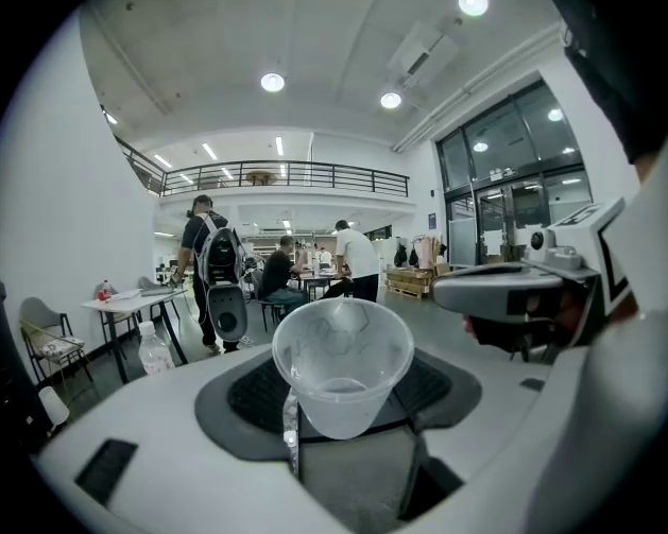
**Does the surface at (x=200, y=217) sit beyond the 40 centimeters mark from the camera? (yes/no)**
Yes

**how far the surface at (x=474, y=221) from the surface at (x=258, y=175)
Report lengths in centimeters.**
565

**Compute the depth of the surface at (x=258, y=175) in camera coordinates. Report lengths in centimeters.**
383

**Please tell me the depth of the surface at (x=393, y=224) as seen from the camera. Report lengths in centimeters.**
582

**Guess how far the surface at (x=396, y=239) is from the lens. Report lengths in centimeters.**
510

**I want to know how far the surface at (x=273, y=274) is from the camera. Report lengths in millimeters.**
1961

